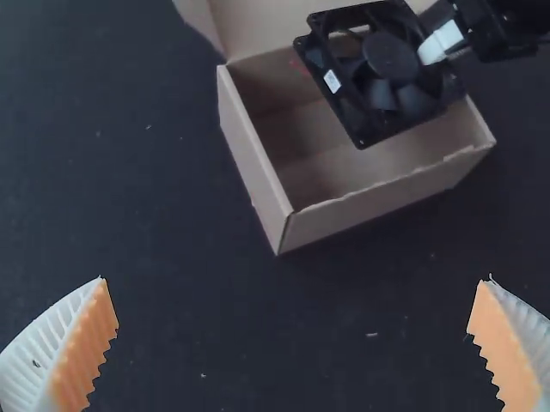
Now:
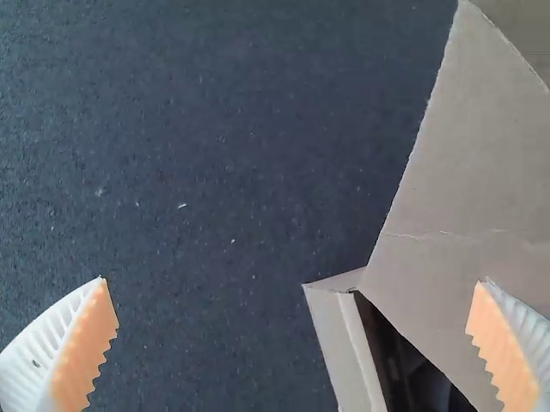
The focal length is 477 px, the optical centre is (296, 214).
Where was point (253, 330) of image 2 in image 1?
[203, 185]
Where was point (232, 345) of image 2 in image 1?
[191, 197]
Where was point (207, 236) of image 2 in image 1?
[165, 140]
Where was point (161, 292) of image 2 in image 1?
[142, 177]
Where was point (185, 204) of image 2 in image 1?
[149, 127]
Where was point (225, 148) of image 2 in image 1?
[167, 95]
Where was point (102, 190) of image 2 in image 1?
[98, 133]
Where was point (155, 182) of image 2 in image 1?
[130, 121]
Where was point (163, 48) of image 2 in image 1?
[122, 58]
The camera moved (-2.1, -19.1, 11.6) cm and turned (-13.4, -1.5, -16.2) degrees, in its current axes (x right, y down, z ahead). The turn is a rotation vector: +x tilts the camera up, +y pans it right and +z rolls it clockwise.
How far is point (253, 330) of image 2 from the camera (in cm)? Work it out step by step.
Match in image 1: (203, 185)
Lens distortion: small
Without the rotation = (203, 185) rotated by (13.4, 1.5, 16.2) degrees = (240, 46)
Disparity in y = 46 − 330 = -284 px
Pixels from centre = 46 − 214 = -168 px
Depth = (focal length × move down − pixels from centre × move ahead) / disparity = (477 × (-19.1) − (-168) × 11.6) / (-284) = (-9110.7 − (-1948.8)) / (-284) = -7161.9 / (-284) = 25.2 cm
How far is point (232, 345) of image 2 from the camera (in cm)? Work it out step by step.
Match in image 1: (191, 197)
Lens distortion: too large to triangulate
Depth ≈ 24.5 cm
